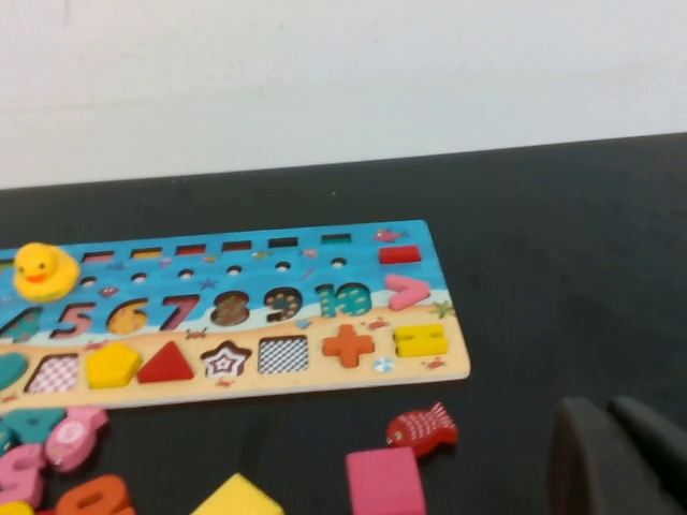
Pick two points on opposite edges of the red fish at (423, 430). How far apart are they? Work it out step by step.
Physical size ≈ 4.1 cm
Endpoints: (389, 444), (452, 420)
Apparent size = √((452 - 389)² + (444 - 420)²) = 67 px
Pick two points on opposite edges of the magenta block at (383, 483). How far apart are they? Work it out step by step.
Physical size ≈ 3.7 cm
Endpoints: (348, 487), (420, 479)
Apparent size = √((420 - 348)² + (487 - 479)²) = 72 px
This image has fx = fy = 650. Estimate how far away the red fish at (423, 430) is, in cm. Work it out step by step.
Distance = focal length · physical size / apparent size = 650 · 4.1 / 67 = 39.8 cm
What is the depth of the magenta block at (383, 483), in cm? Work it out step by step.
Distance = focal length · physical size / apparent size = 650 · 3.7 / 72 = 33.4 cm
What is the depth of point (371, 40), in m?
0.615
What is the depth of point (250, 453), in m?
0.398
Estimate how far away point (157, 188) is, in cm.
65.1
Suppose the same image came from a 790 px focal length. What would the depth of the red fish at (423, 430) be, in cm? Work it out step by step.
Distance = focal length · physical size / apparent size = 790 · 4.1 / 67 = 48.3 cm
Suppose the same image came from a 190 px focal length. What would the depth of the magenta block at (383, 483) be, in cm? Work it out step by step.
Distance = focal length · physical size / apparent size = 190 · 3.7 / 72 = 9.8 cm
